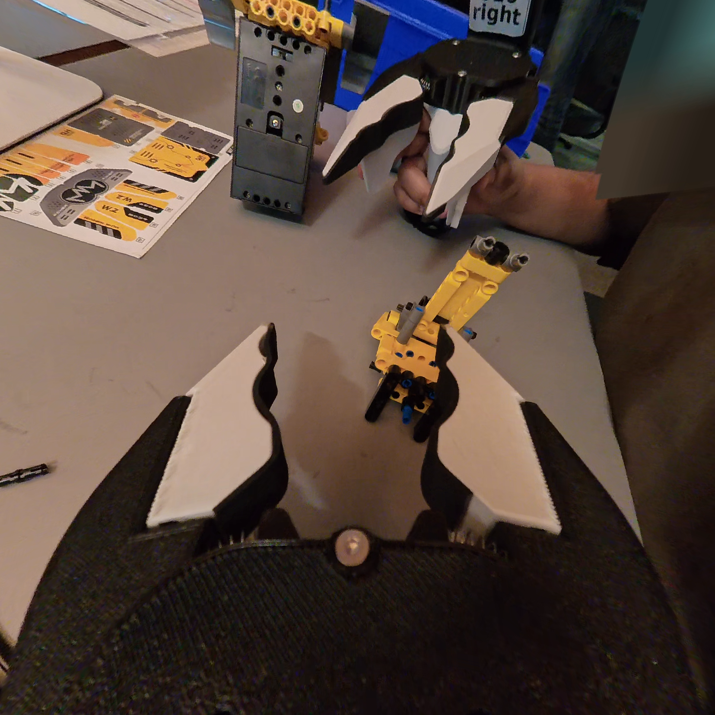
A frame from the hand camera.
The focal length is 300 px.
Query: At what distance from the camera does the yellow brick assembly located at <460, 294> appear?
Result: 164 mm.
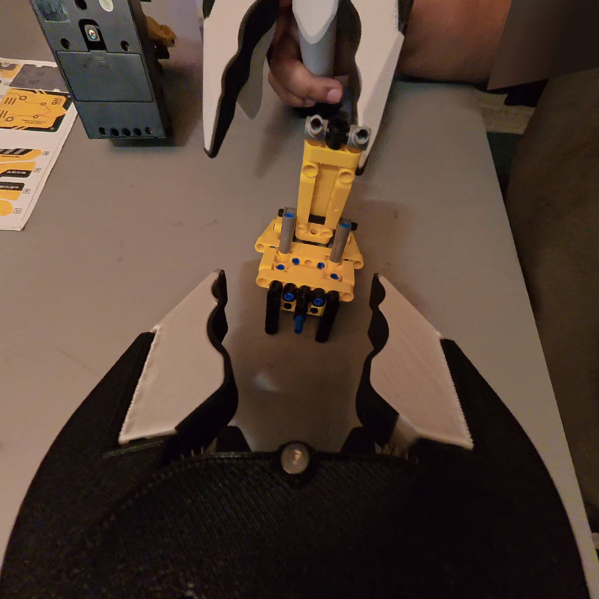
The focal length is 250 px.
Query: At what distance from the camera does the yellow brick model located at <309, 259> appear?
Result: 148 mm.
